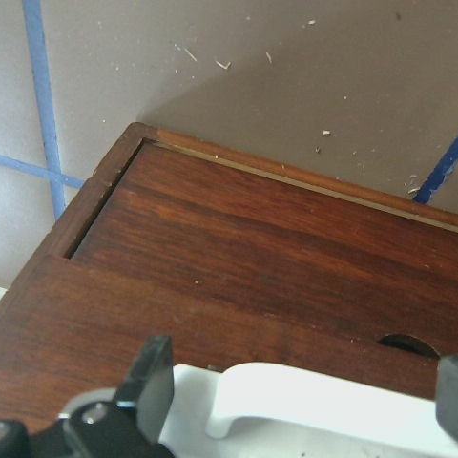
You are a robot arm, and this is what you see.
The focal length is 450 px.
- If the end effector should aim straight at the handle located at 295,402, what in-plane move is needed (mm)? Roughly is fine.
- left by 3 mm, down by 29 mm
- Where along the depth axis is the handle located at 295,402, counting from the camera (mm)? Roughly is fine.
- 170 mm
